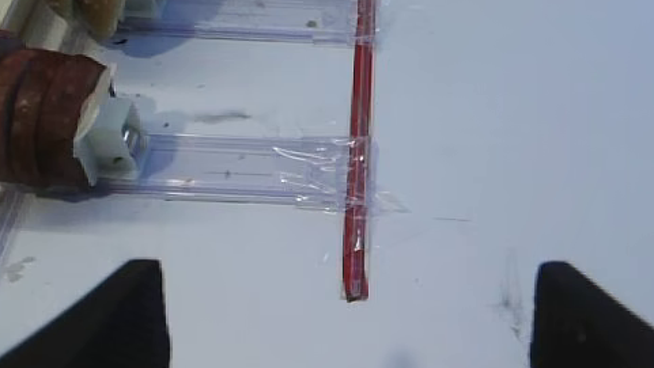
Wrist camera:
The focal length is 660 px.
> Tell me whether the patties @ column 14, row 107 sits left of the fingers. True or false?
True
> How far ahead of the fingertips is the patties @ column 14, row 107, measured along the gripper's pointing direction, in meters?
0.170
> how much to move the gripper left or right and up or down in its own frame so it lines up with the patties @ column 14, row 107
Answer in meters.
left: 0.142 / down: 0.023
